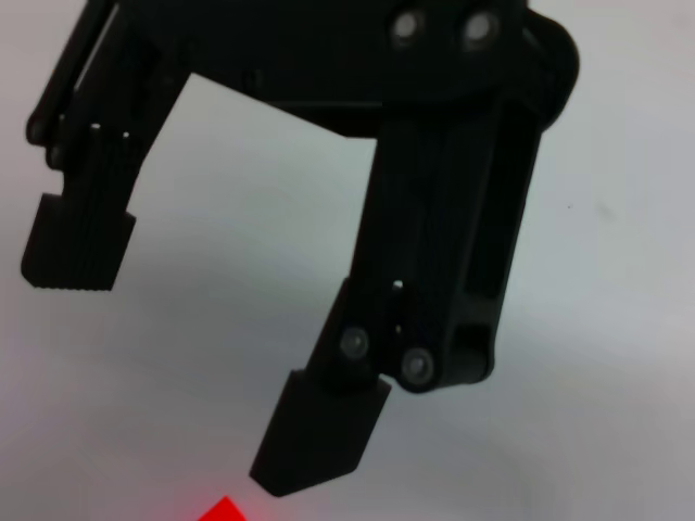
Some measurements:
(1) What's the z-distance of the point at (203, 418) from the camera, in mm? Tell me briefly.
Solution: The camera is 221 millimetres from the point at (203, 418).
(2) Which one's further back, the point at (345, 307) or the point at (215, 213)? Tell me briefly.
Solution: The point at (215, 213) lies farther out.
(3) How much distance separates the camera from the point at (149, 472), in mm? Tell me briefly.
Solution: The point at (149, 472) sits about 212 millimetres away.
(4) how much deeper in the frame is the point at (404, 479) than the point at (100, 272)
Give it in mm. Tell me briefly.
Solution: The point at (404, 479) sits 85 millimetres further back.
